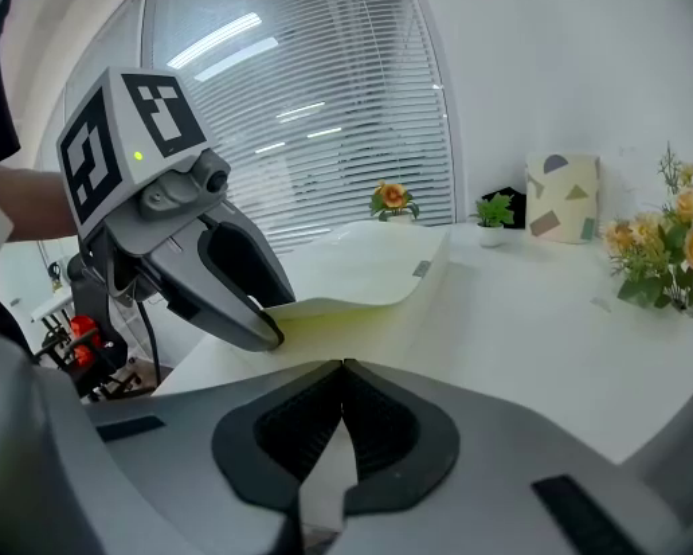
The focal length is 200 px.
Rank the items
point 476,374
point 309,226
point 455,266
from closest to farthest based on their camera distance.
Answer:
1. point 476,374
2. point 455,266
3. point 309,226

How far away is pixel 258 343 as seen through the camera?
5.13 inches

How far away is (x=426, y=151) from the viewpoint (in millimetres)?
508

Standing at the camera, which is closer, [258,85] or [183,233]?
[183,233]

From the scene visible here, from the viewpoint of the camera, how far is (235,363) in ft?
0.684

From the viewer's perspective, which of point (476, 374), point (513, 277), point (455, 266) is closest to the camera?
point (476, 374)

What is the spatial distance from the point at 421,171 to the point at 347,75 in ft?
1.188

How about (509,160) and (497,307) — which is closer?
(497,307)

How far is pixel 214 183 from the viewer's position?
121 mm

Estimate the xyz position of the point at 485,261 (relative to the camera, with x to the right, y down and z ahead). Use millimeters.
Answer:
(246, -25, 320)

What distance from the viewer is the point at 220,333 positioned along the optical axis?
4.77 inches

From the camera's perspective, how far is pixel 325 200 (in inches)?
23.96

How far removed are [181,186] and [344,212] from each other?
549 millimetres

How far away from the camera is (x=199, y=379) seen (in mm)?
192

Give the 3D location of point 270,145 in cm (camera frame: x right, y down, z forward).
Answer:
(-24.1, -41.3, 54.1)

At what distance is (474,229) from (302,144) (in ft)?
1.826

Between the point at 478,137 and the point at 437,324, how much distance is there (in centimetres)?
55.3

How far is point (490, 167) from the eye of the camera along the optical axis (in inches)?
18.04

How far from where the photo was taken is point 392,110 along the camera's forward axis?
0.468 meters

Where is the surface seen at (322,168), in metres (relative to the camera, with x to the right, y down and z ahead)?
(-0.072, -0.331, 0.564)

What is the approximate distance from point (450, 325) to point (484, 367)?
6.4cm

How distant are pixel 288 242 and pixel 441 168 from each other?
0.551m

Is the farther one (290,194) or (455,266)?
(290,194)
